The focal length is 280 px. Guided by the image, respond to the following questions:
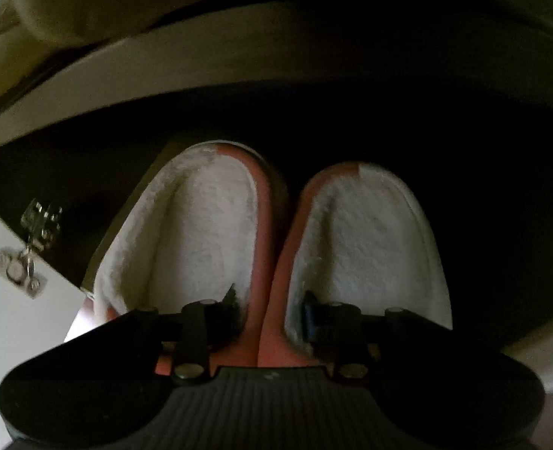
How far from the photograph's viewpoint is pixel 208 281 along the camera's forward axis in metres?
0.14

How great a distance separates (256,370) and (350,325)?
1.45 inches

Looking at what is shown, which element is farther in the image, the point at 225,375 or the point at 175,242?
the point at 175,242

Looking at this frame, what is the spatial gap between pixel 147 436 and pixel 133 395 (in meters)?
0.01

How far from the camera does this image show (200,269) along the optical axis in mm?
147

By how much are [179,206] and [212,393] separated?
0.12 metres

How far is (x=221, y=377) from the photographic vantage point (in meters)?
0.06

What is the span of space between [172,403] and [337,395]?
3.5cm

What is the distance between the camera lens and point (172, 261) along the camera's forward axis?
15.0cm

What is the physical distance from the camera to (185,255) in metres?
0.15

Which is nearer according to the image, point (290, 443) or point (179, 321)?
point (290, 443)

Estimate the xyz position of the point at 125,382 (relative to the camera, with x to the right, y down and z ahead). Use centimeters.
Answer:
(-3.5, 3.6, 5.0)

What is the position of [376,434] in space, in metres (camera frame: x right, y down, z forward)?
(0.019, 0.039, 0.039)

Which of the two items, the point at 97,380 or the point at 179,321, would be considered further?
the point at 179,321

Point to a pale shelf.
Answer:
(240,54)

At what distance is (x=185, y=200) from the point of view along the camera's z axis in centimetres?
16.0

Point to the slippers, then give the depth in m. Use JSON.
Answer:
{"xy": [203, 235], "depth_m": 0.154}

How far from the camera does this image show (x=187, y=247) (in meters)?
0.15

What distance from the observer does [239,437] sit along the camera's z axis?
0.132 feet
